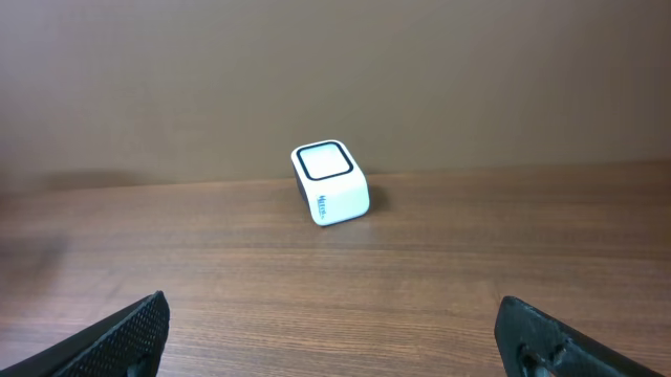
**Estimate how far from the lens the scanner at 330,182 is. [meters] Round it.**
0.49 m

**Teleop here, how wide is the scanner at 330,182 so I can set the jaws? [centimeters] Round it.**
9 cm

